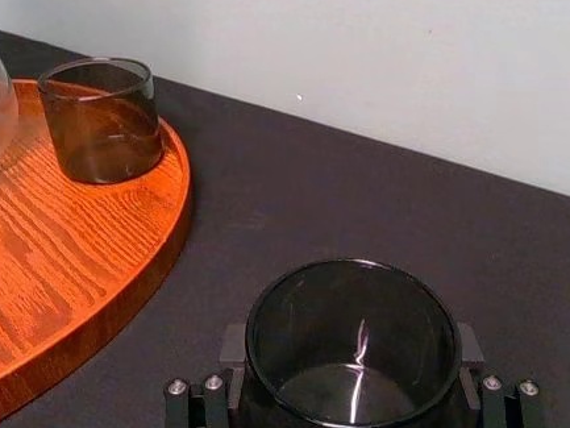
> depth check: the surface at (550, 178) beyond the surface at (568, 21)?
yep
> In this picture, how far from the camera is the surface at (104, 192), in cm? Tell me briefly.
Seen from the camera, the surface at (104, 192) lies at a depth of 32.8 cm.
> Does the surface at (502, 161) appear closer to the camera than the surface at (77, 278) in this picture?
nope
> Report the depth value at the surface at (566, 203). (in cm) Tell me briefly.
Looking through the camera, the surface at (566, 203) is about 31.9 cm away.
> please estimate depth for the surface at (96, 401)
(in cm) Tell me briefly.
Relative to the camera, the surface at (96, 401) sits at a depth of 21.4 cm.
